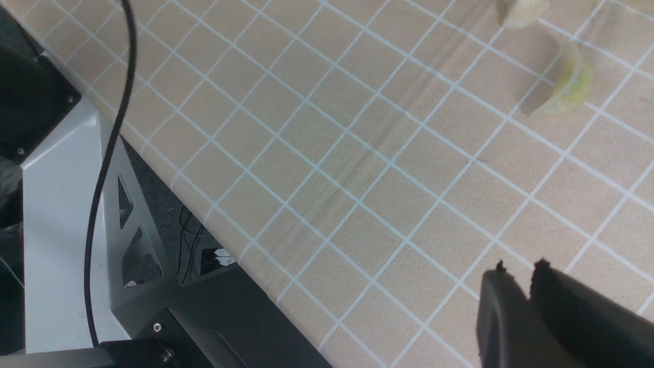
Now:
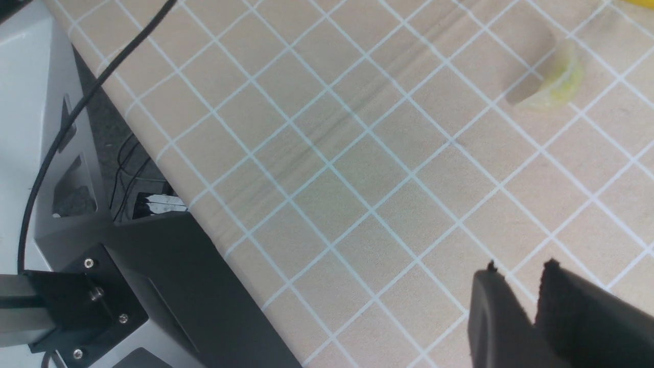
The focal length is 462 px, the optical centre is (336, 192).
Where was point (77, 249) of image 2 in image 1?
[147, 315]
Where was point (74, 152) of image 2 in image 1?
[135, 225]
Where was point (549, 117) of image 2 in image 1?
[567, 121]
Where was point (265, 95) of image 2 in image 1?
[291, 147]
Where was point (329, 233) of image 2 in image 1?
[369, 268]
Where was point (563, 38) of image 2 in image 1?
[567, 42]
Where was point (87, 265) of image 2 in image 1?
[156, 329]
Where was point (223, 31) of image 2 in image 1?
[245, 96]
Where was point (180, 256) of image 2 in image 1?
[242, 307]
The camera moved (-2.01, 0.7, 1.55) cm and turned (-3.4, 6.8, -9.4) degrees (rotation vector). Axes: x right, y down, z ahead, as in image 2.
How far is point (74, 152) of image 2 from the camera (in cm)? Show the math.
Same point in image 1: (135, 225)
Lens distortion: small
Without the rotation = (135, 225) rotated by (3.4, -6.8, 9.4) degrees = (66, 159)
Disparity in x = 66 − 74 = -8 px, too small to triangulate
Estimated depth ≈ 51.4 cm
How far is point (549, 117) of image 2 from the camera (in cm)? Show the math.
Same point in image 1: (567, 121)
Lens distortion: small
Without the rotation = (567, 121) rotated by (3.4, -6.8, 9.4) degrees = (514, 130)
Disparity in x = 514 − 549 = -35 px
Pixels from centre = 514 − 336 = 178 px
Depth = (focal length × move right − pixels from centre × move ahead) ÷ disparity = (462 × (-2.01) − 178 × 1.55) ÷ (-35) = (-928.62 − 275.9) ÷ (-35) = -1204.52 ÷ (-35) = 34.4 cm
